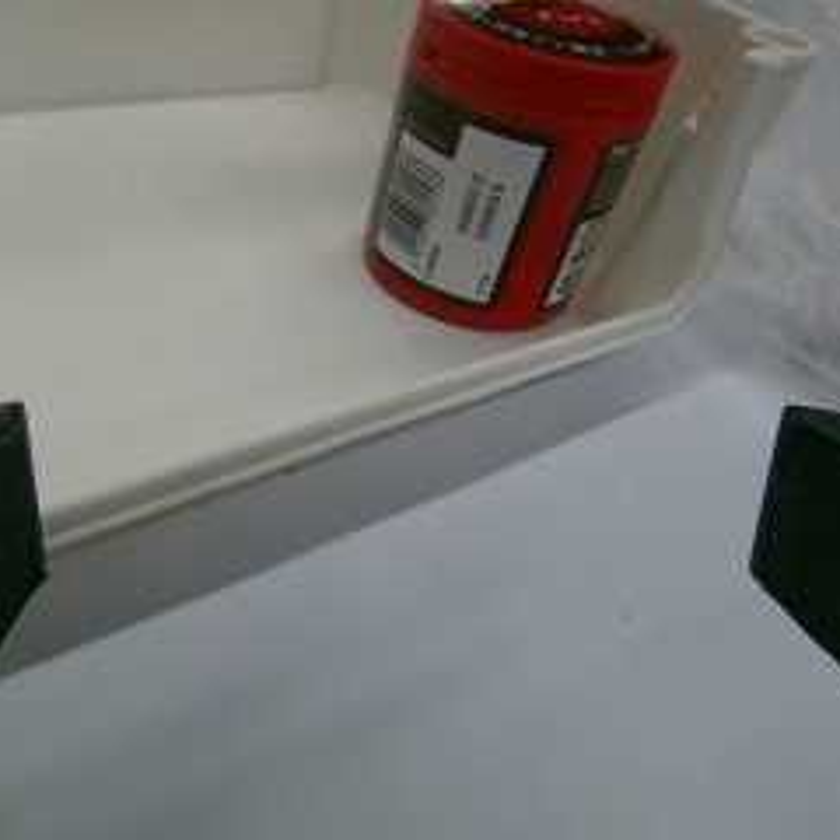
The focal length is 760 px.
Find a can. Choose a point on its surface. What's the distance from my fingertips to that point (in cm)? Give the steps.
Where the fingertips would meet: at (383, 470), depth ≈ 11.4 cm
Can: at (537, 75), depth ≈ 16.9 cm
Forward = object depth − fingertip depth = 16.9 − 11.4 = 5.5 cm
Right of the fingertips ≈ 3.9 cm
Down from the fingertips ≈ -8.4 cm
Straight-line distance = √(forward² + right² + down²) = √(5.5² + 3.9² + (-8.4)²) = 10.8 cm
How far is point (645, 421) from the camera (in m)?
0.198
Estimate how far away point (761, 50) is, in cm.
17.4
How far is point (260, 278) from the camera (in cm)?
21.8
